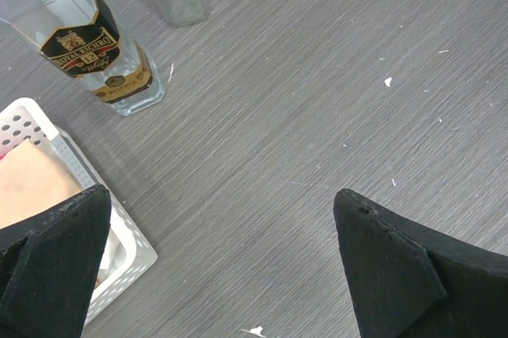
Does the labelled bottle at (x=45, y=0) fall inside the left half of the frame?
yes

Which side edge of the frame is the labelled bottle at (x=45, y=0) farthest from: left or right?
right

